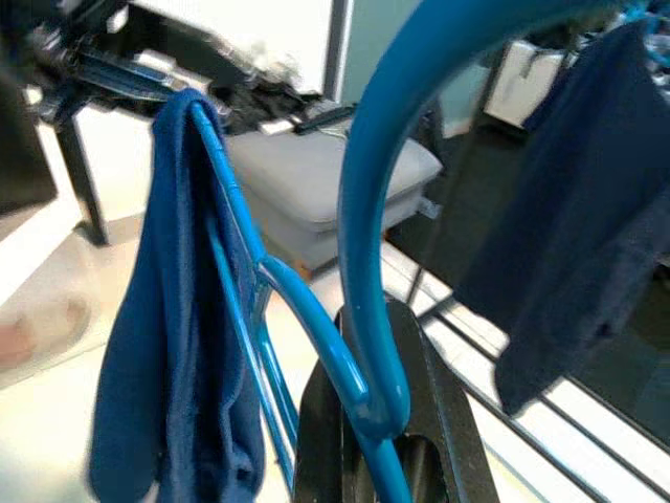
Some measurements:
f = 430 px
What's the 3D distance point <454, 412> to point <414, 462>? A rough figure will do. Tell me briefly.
Somewhere around 11 millimetres.
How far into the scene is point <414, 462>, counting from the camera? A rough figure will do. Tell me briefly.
Estimated at 62 millimetres.
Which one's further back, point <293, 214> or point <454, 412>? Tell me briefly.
I think point <293, 214>.
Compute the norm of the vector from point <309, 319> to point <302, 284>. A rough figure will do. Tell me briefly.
roughly 10 millimetres
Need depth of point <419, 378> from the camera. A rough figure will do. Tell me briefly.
It's roughly 70 millimetres from the lens.
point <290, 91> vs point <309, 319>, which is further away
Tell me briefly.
It would be point <290, 91>.
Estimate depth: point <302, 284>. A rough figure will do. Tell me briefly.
79 millimetres or so.
